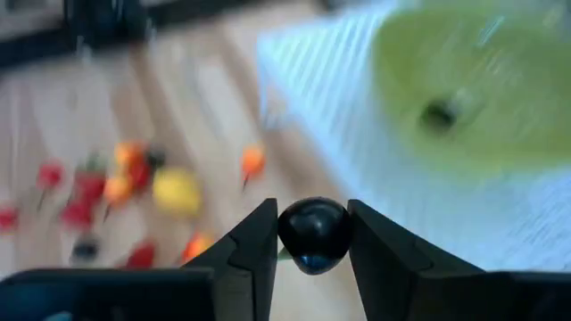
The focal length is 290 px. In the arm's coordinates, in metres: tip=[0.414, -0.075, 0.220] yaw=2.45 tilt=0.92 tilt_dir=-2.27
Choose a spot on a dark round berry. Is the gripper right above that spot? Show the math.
Dark round berry: at (311, 234)
Where the gripper would land: (313, 210)
Error right in the picture ≈ -0.002 m
Error up in the picture ≈ -0.012 m
Picture right, in the arm's axes = (cos(yaw), sin(yaw)) = (cos(2.45), sin(2.45)) = (-0.770, 0.638)
Picture up, in the arm's axes = (-sin(yaw), cos(yaw)) = (-0.638, -0.770)
Move = error right × picture right + error up × picture up = -0.002 × (-0.770, 0.638) + (-0.012) × (-0.638, -0.770) = (0.009, 0.008) m
New position = tip + move = (0.414, -0.075) + (0.009, 0.008) = (0.423, -0.067) m
Distance to move = √(0.009² + 0.008²) = 0.012 m
Lined up (within 0.02 m)? 0.012 < 0.02, so yes
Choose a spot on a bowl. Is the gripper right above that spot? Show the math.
Bowl: at (483, 89)
Where the gripper would land: (313, 210)
Error right in the picture ≈ 0.153 m
Error up in the picture ≈ 0.135 m
Picture right, in the arm's axes = (cos(yaw), sin(yaw)) = (cos(2.45), sin(2.45)) = (-0.770, 0.638)
Picture up, in the arm's axes = (-sin(yaw), cos(yaw)) = (-0.638, -0.770)
Move = error right × picture right + error up × picture up = 0.153 × (-0.770, 0.638) + 0.135 × (-0.638, -0.770) = (-0.204, -0.006) m
New position = tip + move = (0.414, -0.075) + (-0.204, -0.006) = (0.210, -0.081) m
Distance to move = √((-0.204)² + (-0.006)²) = 0.204 m
Lined up (within 0.02 m)? 0.204 ≥ 0.02, so no
